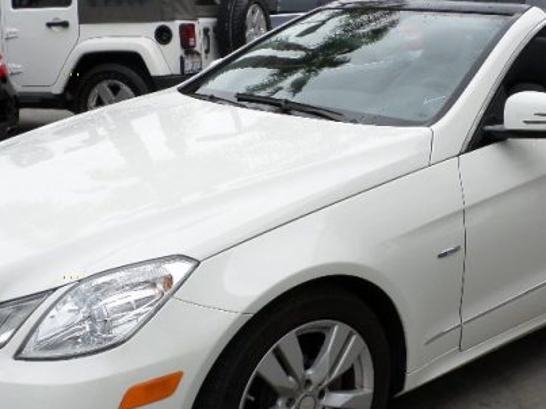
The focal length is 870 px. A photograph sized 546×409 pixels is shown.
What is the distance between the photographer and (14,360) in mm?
2337

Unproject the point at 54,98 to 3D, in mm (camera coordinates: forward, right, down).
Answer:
(8773, -2141, -1049)

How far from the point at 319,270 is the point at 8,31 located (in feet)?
23.2

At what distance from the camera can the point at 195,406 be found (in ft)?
7.96

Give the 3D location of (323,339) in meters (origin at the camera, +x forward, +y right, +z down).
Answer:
(2.68, 0.16, 0.42)

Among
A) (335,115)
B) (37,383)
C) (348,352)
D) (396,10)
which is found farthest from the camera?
(396,10)

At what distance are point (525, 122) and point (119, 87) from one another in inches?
241

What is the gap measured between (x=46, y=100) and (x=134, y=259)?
681cm

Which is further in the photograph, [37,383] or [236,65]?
[236,65]

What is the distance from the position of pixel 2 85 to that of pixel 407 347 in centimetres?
537

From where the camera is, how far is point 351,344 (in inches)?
107

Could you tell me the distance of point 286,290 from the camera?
2493 millimetres

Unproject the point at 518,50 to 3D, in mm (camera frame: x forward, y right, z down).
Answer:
(3374, 966, -606)

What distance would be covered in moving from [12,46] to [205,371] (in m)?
7.17

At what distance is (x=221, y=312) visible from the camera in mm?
2372

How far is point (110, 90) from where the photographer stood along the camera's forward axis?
8632 millimetres

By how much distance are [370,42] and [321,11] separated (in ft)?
2.22

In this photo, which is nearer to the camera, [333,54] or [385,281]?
[385,281]

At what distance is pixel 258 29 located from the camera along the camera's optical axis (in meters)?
8.95

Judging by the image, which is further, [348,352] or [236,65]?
[236,65]

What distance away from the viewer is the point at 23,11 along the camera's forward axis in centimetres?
869

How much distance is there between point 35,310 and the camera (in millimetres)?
2364

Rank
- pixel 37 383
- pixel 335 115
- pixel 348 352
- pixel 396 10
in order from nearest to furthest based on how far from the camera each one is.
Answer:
pixel 37 383, pixel 348 352, pixel 335 115, pixel 396 10
